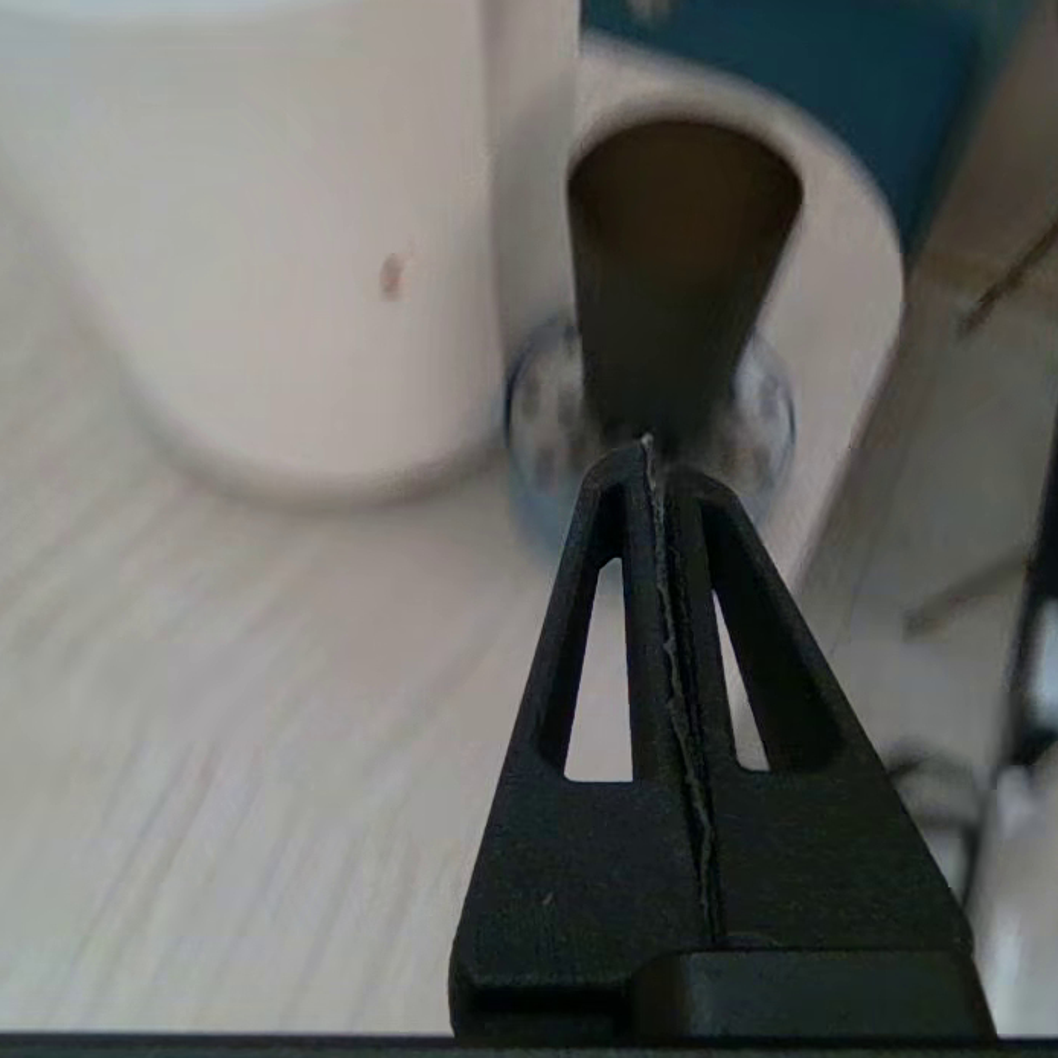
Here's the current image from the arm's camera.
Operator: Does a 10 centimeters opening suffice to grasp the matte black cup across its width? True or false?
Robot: True.
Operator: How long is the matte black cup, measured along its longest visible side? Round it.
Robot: 12 centimeters.
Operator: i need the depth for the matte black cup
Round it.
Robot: 35 centimeters.
